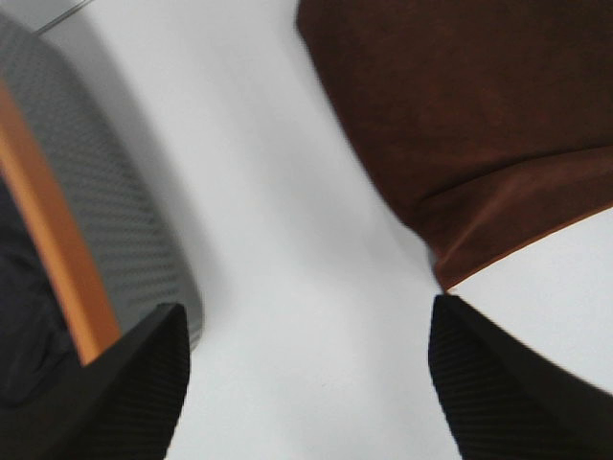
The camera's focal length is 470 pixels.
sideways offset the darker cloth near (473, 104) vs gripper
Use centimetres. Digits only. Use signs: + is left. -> -14.8
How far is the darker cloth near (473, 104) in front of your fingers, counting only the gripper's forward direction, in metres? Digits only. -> 0.305
